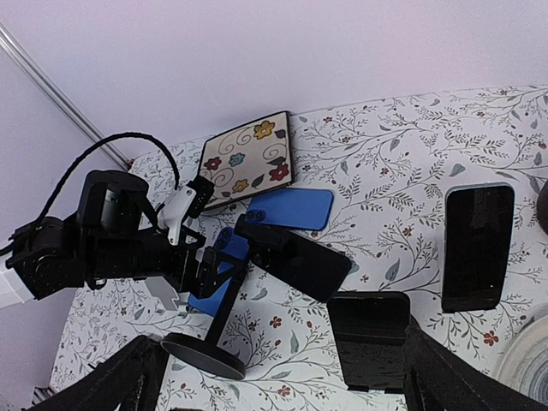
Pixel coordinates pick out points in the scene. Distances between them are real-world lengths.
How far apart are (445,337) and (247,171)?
43.6 centimetres

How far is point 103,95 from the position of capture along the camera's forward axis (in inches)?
25.09

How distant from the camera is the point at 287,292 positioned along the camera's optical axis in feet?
1.294

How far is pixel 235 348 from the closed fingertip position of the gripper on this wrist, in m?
0.325

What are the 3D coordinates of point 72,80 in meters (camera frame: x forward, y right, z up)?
(0.596, -0.537, 0.328)

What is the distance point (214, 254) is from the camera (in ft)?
1.132

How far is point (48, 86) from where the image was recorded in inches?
23.47

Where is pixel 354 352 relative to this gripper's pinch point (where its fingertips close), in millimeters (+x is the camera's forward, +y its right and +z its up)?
(156, 75, -90)

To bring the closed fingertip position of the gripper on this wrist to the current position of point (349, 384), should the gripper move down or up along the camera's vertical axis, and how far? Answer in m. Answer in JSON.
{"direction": "down", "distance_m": 0.150}

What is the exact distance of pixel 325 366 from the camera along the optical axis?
12.41 inches

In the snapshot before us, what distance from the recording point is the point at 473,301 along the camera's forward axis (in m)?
0.253

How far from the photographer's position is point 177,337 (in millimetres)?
297

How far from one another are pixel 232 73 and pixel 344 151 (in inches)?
10.95

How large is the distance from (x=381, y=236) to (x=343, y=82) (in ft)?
1.036

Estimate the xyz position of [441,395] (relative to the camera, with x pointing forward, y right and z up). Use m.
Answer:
(0.067, 0.052, -0.059)

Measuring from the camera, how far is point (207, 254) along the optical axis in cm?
35.1

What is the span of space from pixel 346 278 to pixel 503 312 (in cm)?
21.3

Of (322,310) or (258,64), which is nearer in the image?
(322,310)

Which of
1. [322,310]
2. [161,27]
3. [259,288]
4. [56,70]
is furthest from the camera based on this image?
[56,70]

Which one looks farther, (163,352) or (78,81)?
(78,81)

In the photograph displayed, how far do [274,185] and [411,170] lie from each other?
229mm

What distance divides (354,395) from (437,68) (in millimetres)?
543

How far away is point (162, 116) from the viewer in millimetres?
677

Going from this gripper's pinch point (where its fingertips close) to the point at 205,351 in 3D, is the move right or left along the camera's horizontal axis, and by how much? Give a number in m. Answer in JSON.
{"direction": "left", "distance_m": 0.076}

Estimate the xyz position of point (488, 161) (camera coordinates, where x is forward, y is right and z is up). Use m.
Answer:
(0.365, 0.329, 0.066)

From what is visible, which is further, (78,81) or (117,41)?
(78,81)

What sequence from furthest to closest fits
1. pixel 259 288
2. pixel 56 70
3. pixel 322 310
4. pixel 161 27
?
1. pixel 56 70
2. pixel 161 27
3. pixel 259 288
4. pixel 322 310
